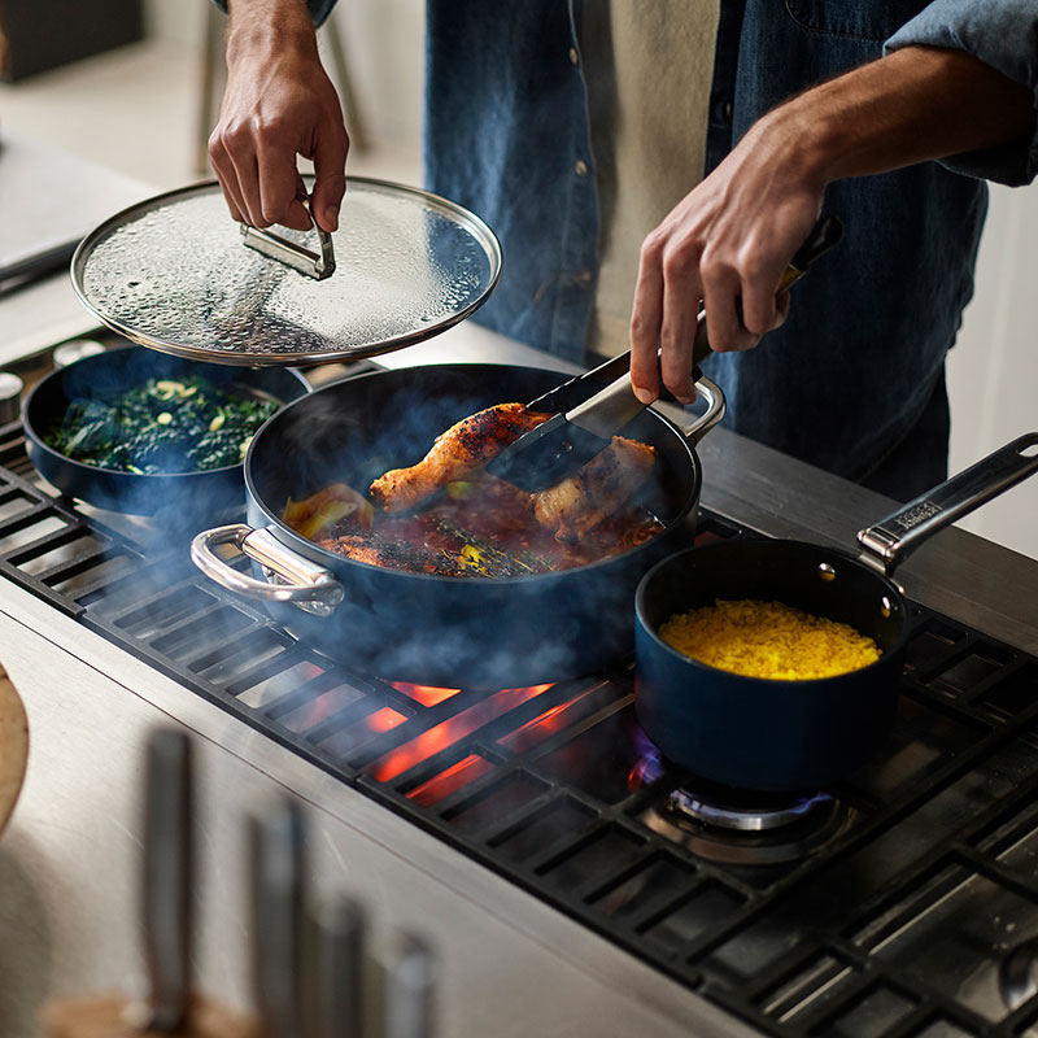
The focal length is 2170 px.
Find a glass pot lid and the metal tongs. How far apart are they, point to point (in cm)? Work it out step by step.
Glass pot lid: at (286, 275), depth: about 148.0 cm
Metal tongs: at (611, 397), depth: about 136.9 cm
Gap across the image: about 23.5 cm
Depth gap = 148.0 - 136.9 = 11.1 cm
Total distance = sqrt(gap across the image^2 + depth gap^2) = sqrt(23.5^2 + 11.1^2) = 26.0 cm
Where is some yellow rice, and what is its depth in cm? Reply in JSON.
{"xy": [768, 640], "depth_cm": 129.1}
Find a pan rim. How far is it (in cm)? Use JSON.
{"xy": [458, 580], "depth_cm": 127.7}
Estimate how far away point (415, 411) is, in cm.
153.6
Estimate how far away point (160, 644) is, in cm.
137.8
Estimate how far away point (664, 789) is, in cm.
126.3
